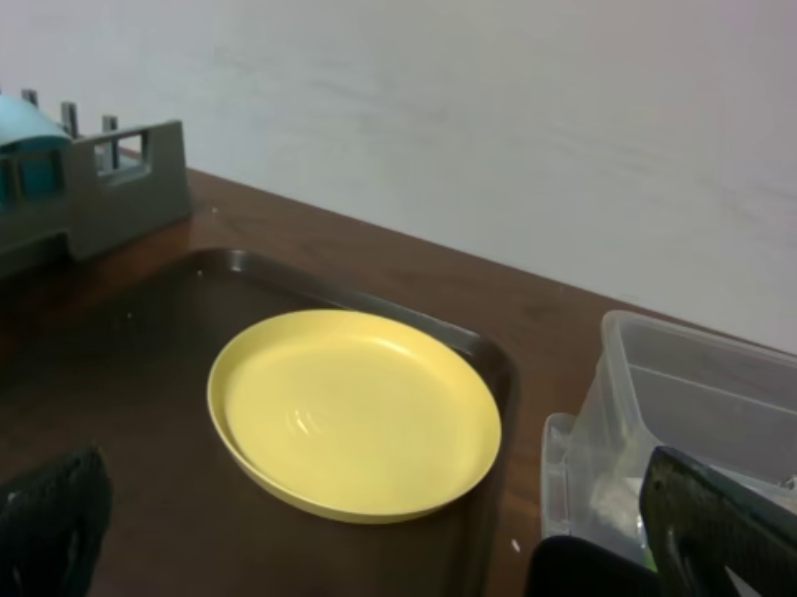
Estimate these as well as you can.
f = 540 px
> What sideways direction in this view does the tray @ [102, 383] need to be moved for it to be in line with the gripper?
right
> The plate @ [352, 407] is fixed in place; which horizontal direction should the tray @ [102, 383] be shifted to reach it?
right
